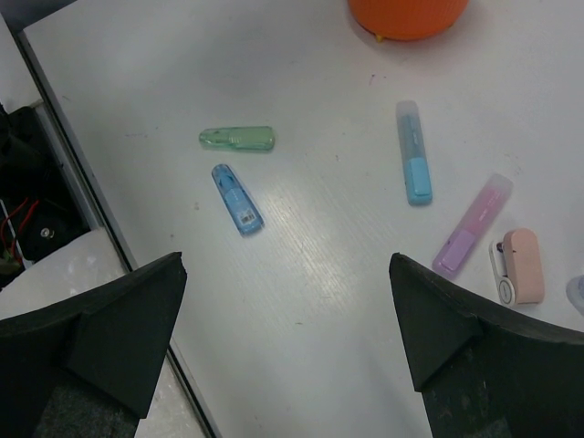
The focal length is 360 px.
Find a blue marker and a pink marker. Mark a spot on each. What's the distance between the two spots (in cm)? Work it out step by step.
Blue marker: pixel (414, 164), depth ≈ 36.2 cm
Pink marker: pixel (473, 224), depth ≈ 34.0 cm
Gap across the image ≈ 7.7 cm
Depth gap = 36.2 - 34.0 = 2.2 cm
Distance = √(gap across the image² + depth gap²) = √(7.7² + 2.2²) = 8.0 cm
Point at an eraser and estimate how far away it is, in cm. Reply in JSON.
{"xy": [522, 266], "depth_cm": 30.0}
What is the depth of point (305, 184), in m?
0.382
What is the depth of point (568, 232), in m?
0.340
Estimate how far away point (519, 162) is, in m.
0.368
